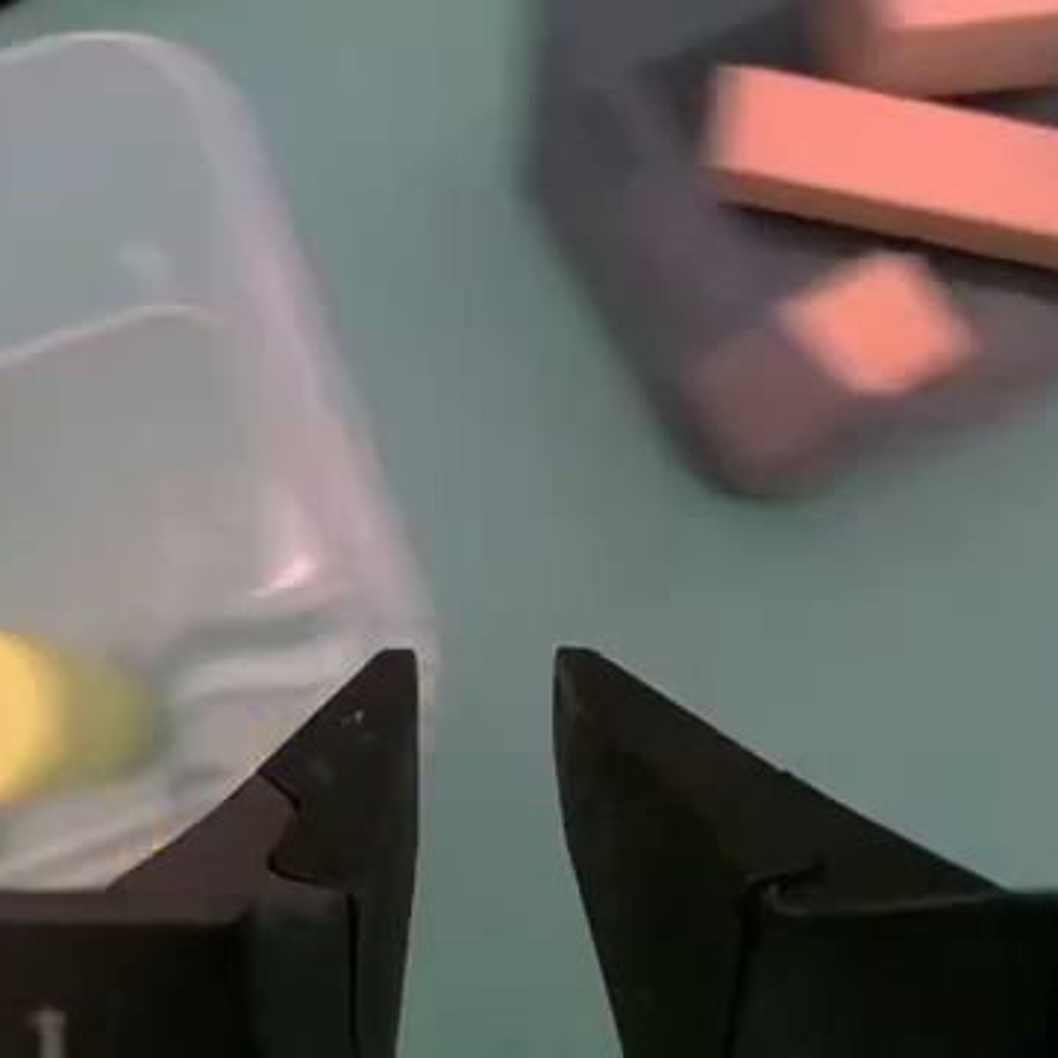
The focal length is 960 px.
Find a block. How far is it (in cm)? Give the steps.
Location: (830, 151)
Edge pixels: (955, 249), (983, 114)
Span in pixels = sqrt((983 - 955)^2 + (249 - 114)^2) = 138 px
Actual span: about 3.3 cm
Distance from the camera = focal length * actual span / span in pixels = 960 * 3.3 / 138 = 23.0 cm
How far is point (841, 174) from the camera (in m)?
0.231
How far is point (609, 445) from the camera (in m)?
0.240
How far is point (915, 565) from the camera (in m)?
0.234
